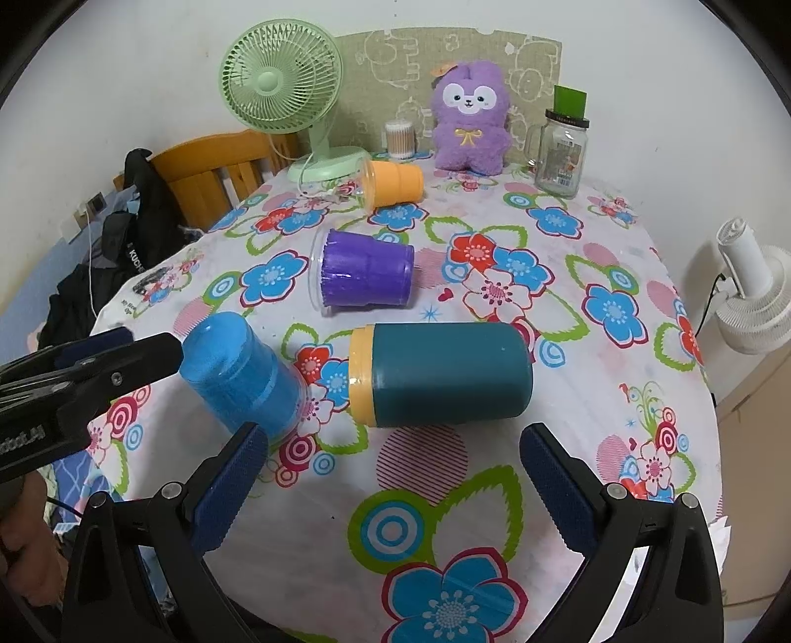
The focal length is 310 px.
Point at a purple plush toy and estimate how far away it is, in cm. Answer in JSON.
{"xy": [470, 101], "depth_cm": 37.9}
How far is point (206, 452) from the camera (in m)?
0.196
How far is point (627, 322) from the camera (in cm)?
23.8
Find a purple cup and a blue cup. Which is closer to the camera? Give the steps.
Purple cup: at (364, 271), depth ≈ 23.2 cm
Blue cup: at (229, 367), depth ≈ 14.7 cm
Comparison: 14.7 < 23.2
Closer to the camera: blue cup
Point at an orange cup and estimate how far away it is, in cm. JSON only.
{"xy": [388, 184], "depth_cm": 34.9}
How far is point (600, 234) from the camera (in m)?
0.335
